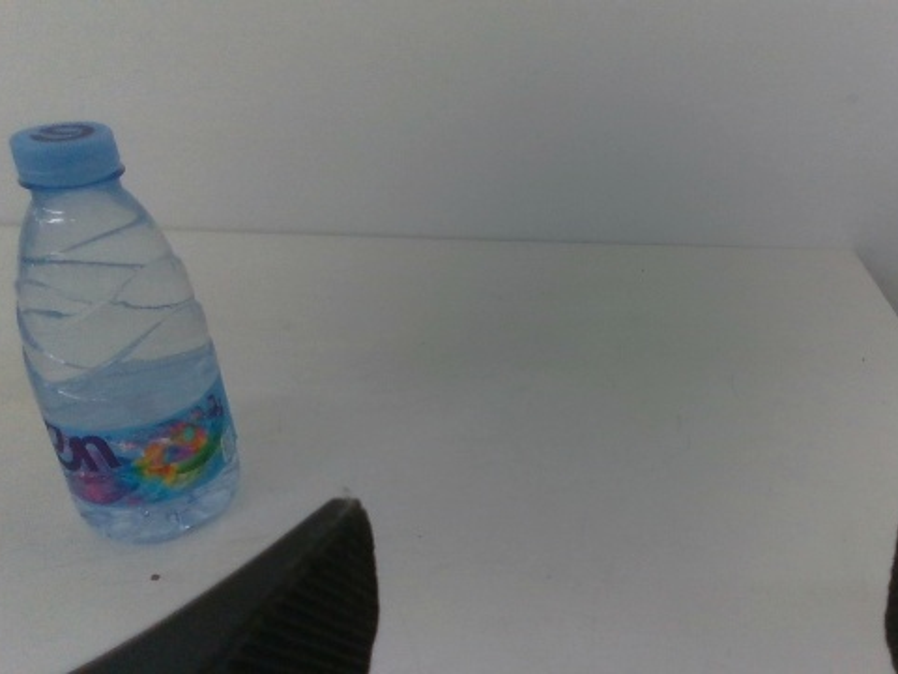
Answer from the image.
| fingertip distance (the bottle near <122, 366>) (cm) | 26.0 |
